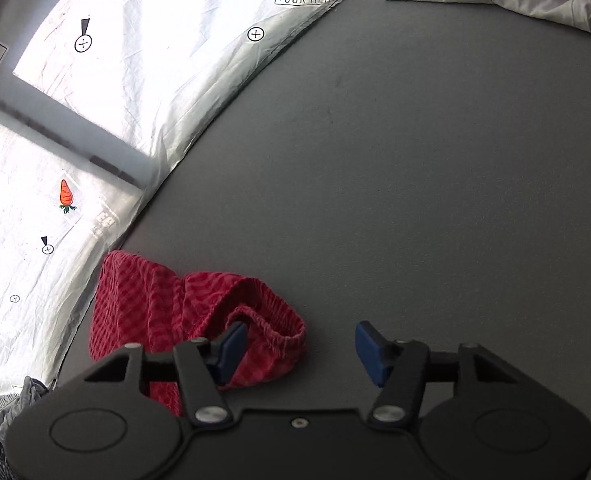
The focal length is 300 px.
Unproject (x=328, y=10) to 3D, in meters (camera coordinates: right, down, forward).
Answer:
(0.056, -0.419, 0.433)

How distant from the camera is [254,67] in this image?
46.2cm

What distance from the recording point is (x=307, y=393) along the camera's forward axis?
0.670 feet

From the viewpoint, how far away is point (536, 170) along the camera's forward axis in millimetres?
161

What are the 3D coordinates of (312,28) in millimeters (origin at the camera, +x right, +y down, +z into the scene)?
(27, -373, 438)

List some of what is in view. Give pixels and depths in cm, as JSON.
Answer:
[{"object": "shorts", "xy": [166, 307], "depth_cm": 31.3}]

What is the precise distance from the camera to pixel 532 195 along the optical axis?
0.159 meters

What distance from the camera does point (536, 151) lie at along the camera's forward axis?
0.165m

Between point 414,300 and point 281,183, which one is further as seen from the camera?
point 281,183

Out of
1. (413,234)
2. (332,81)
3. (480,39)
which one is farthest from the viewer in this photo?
(332,81)

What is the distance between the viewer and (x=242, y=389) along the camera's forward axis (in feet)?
0.777

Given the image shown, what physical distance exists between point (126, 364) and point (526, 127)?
28.3 cm

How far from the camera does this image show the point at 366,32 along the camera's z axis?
1.128 ft

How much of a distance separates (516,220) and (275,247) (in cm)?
20.5

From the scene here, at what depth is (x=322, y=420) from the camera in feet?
0.174

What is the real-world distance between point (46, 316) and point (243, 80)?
0.733 m

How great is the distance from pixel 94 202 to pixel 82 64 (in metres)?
0.262

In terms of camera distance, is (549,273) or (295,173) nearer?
(549,273)
